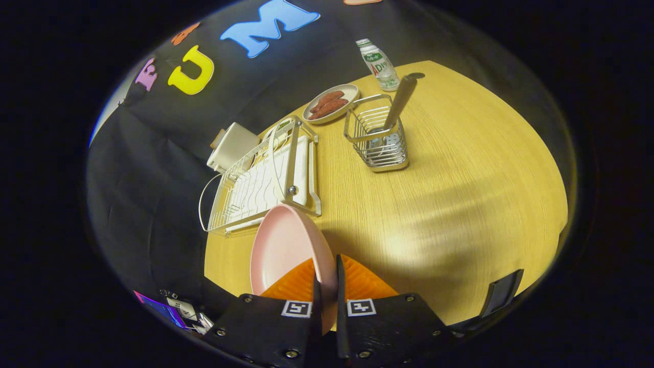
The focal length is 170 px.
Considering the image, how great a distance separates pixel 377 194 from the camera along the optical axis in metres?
0.25

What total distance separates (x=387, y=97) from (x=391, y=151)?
4.05 inches

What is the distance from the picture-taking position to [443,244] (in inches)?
6.19

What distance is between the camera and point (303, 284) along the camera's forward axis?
0.297 feet

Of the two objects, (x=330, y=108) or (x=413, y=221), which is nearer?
(x=413, y=221)

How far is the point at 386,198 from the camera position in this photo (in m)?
0.24

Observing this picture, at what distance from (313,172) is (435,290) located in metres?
0.31

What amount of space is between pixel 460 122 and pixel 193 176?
1269mm

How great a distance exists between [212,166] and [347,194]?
0.54 m

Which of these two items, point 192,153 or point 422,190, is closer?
point 422,190

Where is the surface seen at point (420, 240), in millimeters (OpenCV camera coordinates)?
(109, 71, 177)

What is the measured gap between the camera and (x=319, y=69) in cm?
48.0

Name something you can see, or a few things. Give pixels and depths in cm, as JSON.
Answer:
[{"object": "dish rack", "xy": [265, 179], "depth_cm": 46.1}, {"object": "table", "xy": [460, 204], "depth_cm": 16.7}]

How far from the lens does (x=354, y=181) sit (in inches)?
11.48

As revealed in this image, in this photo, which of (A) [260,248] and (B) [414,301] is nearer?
(B) [414,301]

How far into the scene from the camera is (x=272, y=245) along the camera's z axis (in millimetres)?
235

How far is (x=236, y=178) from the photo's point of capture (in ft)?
1.90

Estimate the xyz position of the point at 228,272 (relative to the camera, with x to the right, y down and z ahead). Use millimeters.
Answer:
(-329, 297, 394)
